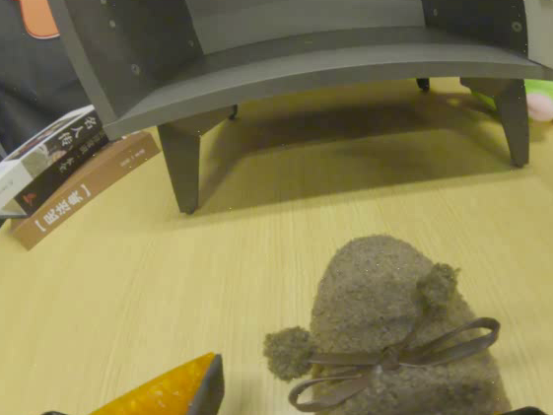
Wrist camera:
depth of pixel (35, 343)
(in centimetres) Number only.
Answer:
22.0
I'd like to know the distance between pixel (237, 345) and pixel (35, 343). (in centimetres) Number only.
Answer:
21.7
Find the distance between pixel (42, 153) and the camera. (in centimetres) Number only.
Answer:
35.2
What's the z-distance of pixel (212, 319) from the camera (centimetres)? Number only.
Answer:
20.7
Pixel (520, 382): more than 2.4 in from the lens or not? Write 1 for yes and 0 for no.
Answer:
1
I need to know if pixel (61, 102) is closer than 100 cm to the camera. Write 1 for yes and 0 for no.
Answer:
1
